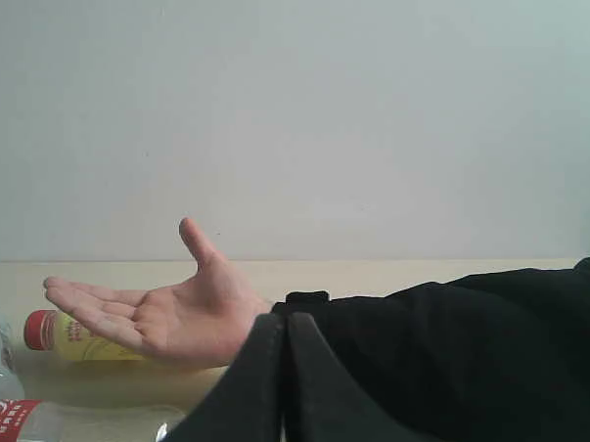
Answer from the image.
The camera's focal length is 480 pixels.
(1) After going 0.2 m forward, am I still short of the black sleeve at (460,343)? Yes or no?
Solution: No.
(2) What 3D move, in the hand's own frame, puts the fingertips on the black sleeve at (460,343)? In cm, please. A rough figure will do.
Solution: 11 cm to the right; 10 cm down; 14 cm forward.
